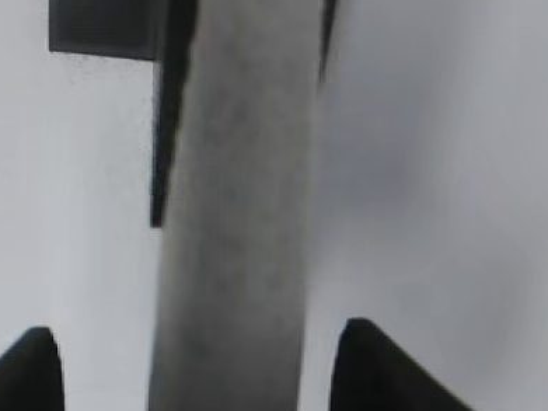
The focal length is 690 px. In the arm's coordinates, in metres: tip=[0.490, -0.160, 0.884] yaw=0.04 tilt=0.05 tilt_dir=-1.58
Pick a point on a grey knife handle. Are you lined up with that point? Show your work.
Grey knife handle: at (226, 275)
Where the gripper would land: (201, 381)
Offset right in the image ≈ 0.002 m
Offset up in the image ≈ 0.042 m
Image right, in the arm's axes = (cos(yaw), sin(yaw)) = (cos(0.04), sin(0.04)) = (0.999, 0.040)
Image up, in the arm's axes = (-sin(yaw), cos(yaw)) = (-0.040, 0.999)
Move = offset right × image right + offset up × image up = 0.002 × (0.999, 0.040) + 0.042 × (-0.040, 0.999) = (0.000, 0.042) m
Target = tip + move = (0.490, -0.160) + (0.000, 0.042) = (0.490, -0.118) m
Length of the move = √(0.000² + 0.042²) = 0.042 m
Lined up (within 0.02 m)? 0.042 ≥ 0.02, so no
